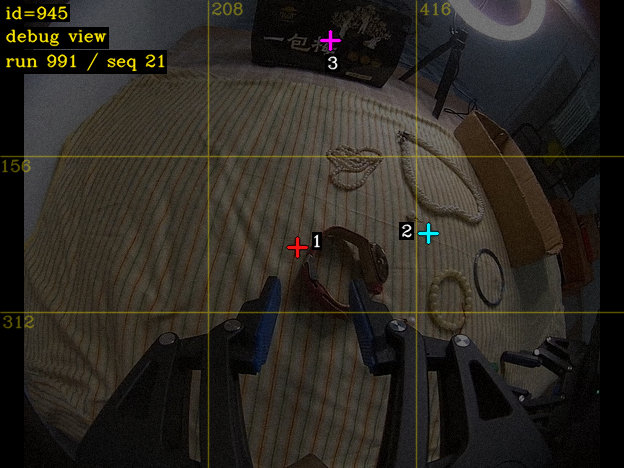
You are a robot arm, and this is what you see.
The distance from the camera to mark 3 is 246 mm.
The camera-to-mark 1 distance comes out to 161 mm.
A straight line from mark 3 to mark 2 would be 306 mm long.
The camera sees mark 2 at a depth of 197 mm.
